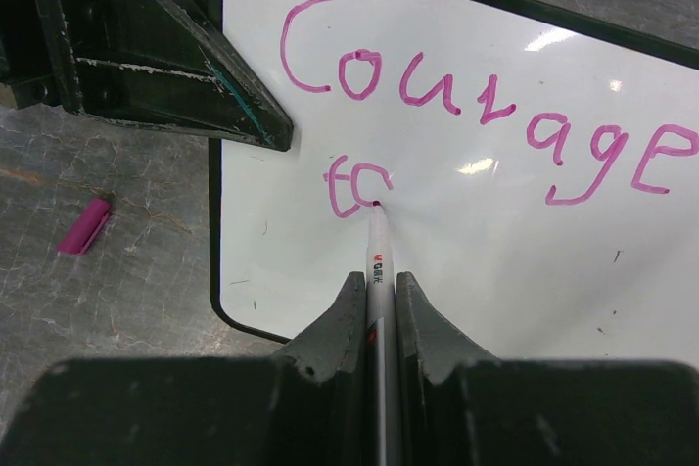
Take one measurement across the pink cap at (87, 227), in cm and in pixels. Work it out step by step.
Actual span ≈ 4.1 cm
Endpoints: (68, 254), (107, 201)
Apparent span = √((107 − 68)² + (254 − 201)²) = 66 px
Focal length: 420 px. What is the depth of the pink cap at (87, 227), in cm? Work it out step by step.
Distance from the camera = focal length × actual span ÷ apparent span = 420 × 4.1 ÷ 66 = 26.1 cm
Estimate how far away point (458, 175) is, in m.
0.179
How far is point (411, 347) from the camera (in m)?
0.085
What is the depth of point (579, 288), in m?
0.203
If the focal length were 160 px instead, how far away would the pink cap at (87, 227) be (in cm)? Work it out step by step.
Distance from the camera = focal length × actual span ÷ apparent span = 160 × 4.1 ÷ 66 = 9.9 cm
